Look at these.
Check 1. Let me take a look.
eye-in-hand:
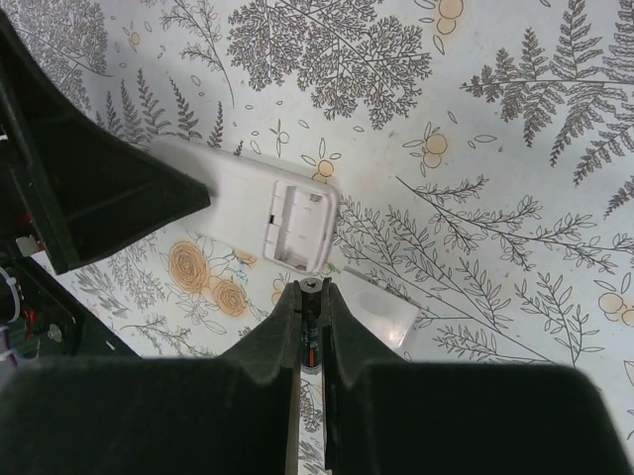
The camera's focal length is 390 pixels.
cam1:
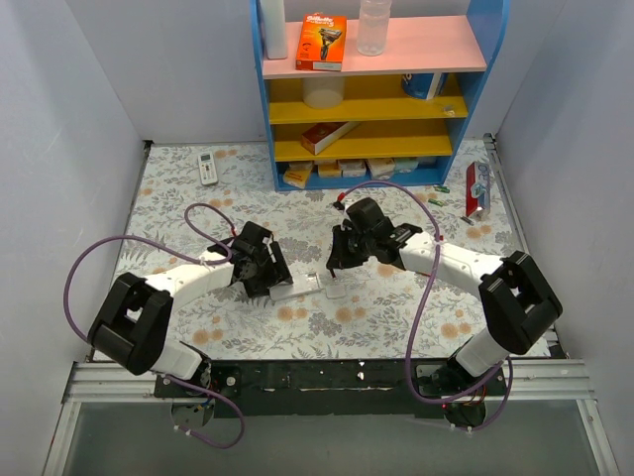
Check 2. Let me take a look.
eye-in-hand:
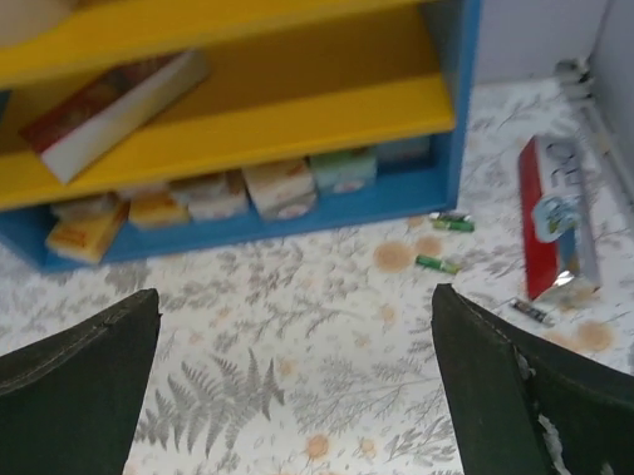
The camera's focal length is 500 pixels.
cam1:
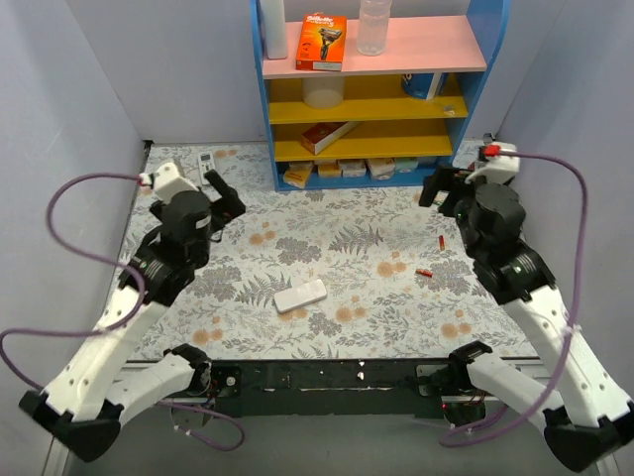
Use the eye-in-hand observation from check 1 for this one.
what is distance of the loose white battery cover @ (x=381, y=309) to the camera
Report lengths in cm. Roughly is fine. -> ~22 centimetres
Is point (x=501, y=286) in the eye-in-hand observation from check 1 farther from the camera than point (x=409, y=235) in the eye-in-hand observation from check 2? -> No
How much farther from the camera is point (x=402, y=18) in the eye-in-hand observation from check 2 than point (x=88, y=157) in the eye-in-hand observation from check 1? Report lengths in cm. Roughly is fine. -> 36 centimetres
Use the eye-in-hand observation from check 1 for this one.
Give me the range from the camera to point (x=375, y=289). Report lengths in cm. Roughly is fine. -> ~22 centimetres
